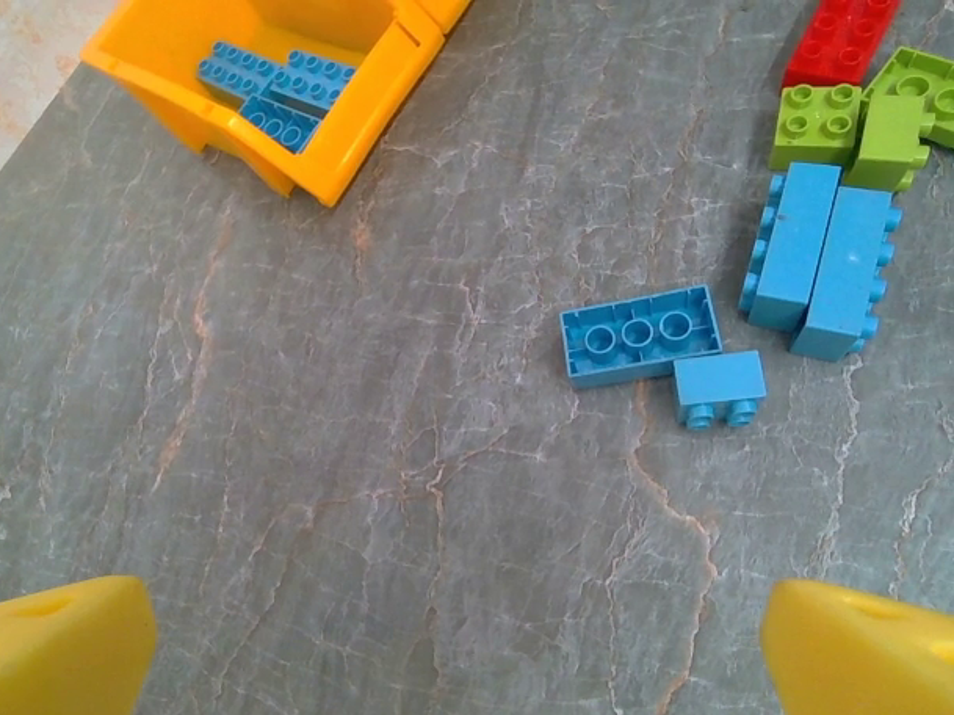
Question: To drag the blue brick @ (x=624, y=341) away from the blue lego @ (x=840, y=322), should I pull it leftward in the picture?
Answer: Yes.

Question: To close the gap between the blue lego @ (x=840, y=322) and the blue brick @ (x=624, y=341) by moving only the blue lego @ (x=840, y=322), which way should the arm slide it in the image, right or left?
Answer: Left.

Question: Hit the orange bin @ (x=151, y=46) from its right side, as seen in the image: would it move toward the picture's middle?
Answer: No.

